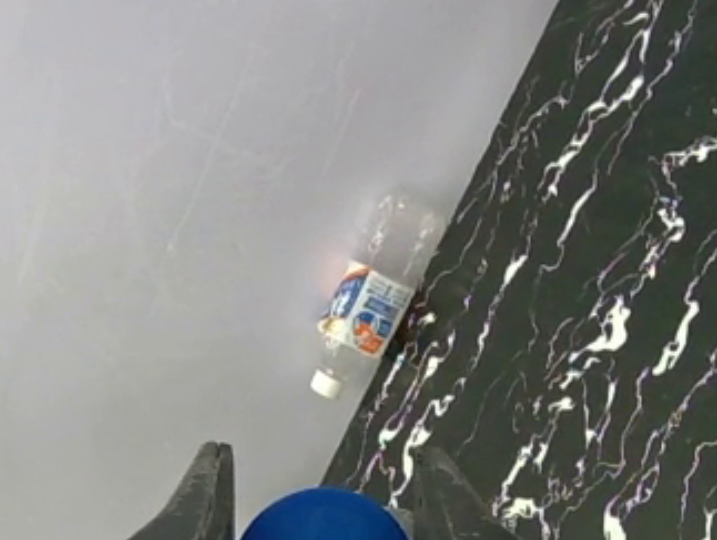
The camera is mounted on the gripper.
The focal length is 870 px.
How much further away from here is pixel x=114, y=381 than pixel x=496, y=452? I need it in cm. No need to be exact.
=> It's 11 cm farther away.
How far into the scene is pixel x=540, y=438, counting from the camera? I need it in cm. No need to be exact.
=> 62 cm or so.
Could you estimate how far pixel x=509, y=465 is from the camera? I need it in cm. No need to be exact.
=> The camera is 63 cm from pixel x=509, y=465.
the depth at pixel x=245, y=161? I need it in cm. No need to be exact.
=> 75 cm, roughly.
